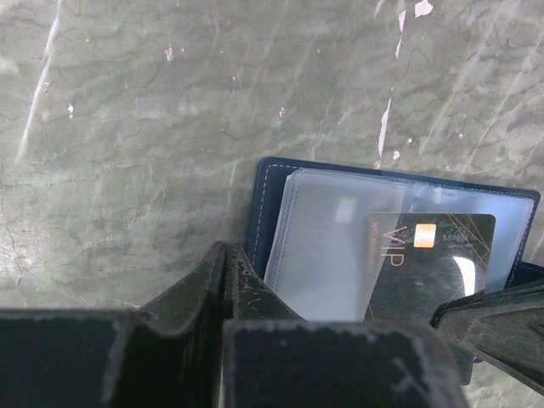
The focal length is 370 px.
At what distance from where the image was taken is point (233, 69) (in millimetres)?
134

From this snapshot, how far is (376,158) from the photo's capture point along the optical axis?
0.167 meters

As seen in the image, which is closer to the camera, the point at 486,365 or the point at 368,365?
the point at 368,365

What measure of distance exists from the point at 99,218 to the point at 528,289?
0.179 m

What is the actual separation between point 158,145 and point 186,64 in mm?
31

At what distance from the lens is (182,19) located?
12.4 cm

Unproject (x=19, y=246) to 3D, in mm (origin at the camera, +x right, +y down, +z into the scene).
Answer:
(-90, 15, 123)

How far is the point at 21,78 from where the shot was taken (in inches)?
4.36

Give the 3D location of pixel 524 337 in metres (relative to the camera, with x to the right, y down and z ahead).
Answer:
(0.105, 0.056, 0.160)

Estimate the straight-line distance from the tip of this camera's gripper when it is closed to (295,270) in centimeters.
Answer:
3.1

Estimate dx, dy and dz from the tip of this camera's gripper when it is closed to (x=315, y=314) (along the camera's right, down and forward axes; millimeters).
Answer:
(37, 31, 18)

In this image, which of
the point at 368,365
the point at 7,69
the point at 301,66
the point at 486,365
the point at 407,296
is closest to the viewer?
the point at 368,365

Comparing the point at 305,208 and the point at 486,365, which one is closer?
the point at 305,208

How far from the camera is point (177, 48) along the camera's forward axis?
0.125 m

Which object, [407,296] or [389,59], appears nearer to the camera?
[389,59]

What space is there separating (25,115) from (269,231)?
0.317 feet

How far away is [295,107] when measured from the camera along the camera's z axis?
0.481 feet

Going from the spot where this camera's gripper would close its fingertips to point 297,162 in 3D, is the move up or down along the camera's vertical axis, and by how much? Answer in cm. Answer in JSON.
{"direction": "up", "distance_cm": 3.5}

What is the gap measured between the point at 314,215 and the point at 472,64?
100 mm

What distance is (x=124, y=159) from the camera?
12.9cm

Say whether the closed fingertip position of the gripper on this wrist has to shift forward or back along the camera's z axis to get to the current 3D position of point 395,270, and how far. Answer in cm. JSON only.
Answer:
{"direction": "forward", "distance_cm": 2.6}

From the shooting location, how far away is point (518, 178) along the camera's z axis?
0.201 metres

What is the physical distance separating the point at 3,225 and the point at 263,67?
0.358 feet

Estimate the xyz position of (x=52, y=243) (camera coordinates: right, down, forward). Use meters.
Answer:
(-0.080, 0.014, 0.127)

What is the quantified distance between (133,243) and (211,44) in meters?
0.079

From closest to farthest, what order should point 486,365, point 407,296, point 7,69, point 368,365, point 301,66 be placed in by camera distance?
point 368,365, point 7,69, point 301,66, point 407,296, point 486,365

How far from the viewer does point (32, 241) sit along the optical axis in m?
0.124
